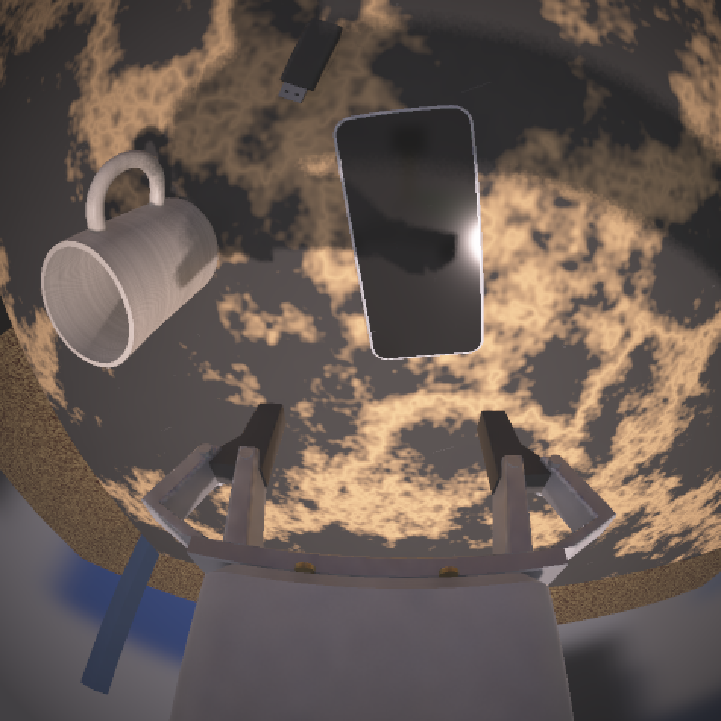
**Question:** How far are the fingers' ends from the mug seen at (x=138, y=261) (millimetres)?
**Answer:** 135

**Question:** Teleop check — nudging the hand 50 millimetres forward, would it still be short of the phone seen at (x=415, y=228)? (Y/N)
**Answer:** Y

**Question:** Determine the axial distance between the fingertips and the plug seen at (x=308, y=58). (in millimetres)
**Answer:** 107

**Question:** Left or right of the gripper: the phone seen at (x=415, y=228)?
**Answer:** right

**Question:** Find the distance between the point at (x=314, y=399) and the camera. (in millimetres)
**Answer:** 281

